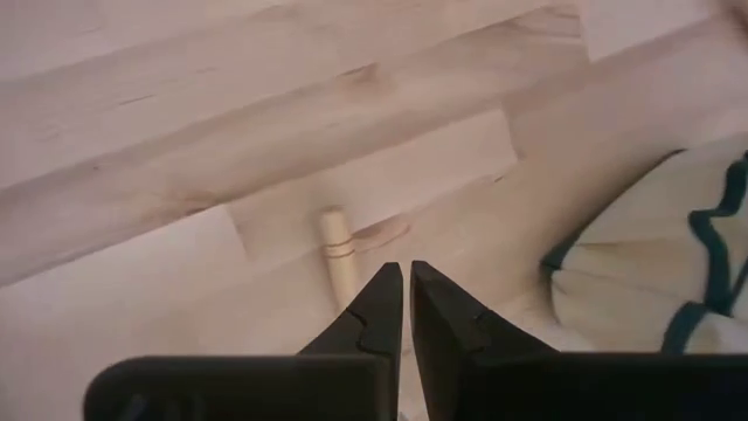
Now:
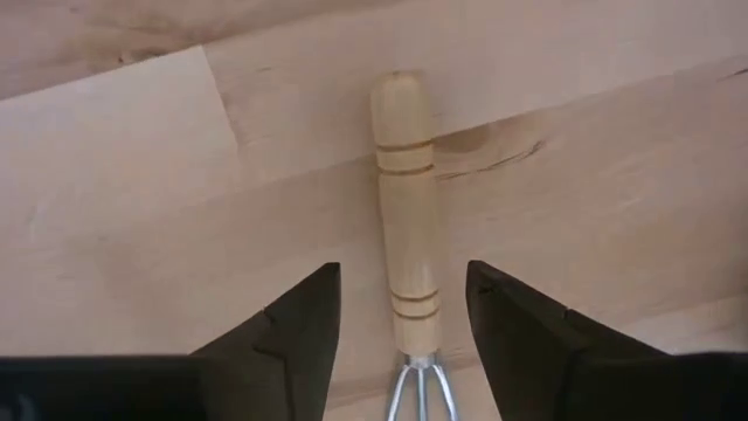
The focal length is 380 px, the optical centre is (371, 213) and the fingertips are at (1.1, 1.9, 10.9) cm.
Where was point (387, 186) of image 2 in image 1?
[333, 264]
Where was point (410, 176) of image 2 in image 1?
[344, 257]
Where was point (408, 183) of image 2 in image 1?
[343, 260]
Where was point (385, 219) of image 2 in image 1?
[333, 280]
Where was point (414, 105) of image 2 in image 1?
[342, 223]
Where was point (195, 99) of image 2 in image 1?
[222, 234]
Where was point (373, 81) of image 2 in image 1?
[318, 211]
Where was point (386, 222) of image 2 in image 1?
[333, 282]
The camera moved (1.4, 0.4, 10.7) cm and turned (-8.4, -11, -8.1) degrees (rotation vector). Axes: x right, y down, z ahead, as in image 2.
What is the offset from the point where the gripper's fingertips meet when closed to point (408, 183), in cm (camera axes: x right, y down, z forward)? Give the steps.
Same point in image 1: (343, 260)
Lens distortion: small
Corrected for the turn = (343, 260) rotated by (8.4, 11, 8.1) degrees = (414, 205)
Disparity in y = 205 - 183 = 22 px
Pixels from centre = 205 - 213 = -8 px
Depth = (focal length * move down - pixels from centre * move ahead) / disparity = (380 * 0.4 - (-8) * 10.7) / 22 = (152 - (-85.6)) / 22 = 237.6 / 22 = 10.8 cm
Right of the camera = (x - centre x) * depth / focal length = (408 - 371) * 10.8 / 380 = 1.1 cm
Down from the camera = (y - centre y) * depth / focal length = (183 - 213) * 10.8 / 380 = -0.9 cm
From the fingertips = (right, down, depth) - fingertips = (1.1, -0.9, 10.8) - (1.1, 1.9, 10.9) = (0.0, -2.8, -0.1) cm
Would closing now pinch that exact spot? no
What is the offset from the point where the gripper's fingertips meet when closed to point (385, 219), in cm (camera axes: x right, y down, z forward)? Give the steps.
Same point in image 1: (333, 280)
Lens distortion: small
Corrected for the turn = (333, 280) rotated by (8.4, 11, 8.1) degrees = (401, 223)
Disparity in x = 401 - 385 = 16 px
Pixels from centre = 401 - 371 = 30 px
Depth = (focal length * move right - pixels from centre * move ahead) / disparity = (380 * 1.4 - 30 * 10.7) / 16 = (532 - 321) / 16 = 211 / 16 = 13.2 cm
Right of the camera = (x - centre x) * depth / focal length = (385 - 371) * 13.2 / 380 = 0.5 cm
Down from the camera = (y - centre y) * depth / focal length = (219 - 213) * 13.2 / 380 = 0.2 cm
From the fingertips = (right, down, depth) - fingertips = (0.5, 0.2, 13.2) - (1.1, 1.9, 10.9) = (-0.6, -1.7, 2.3) cm
Would closing now pinch that exact spot? no
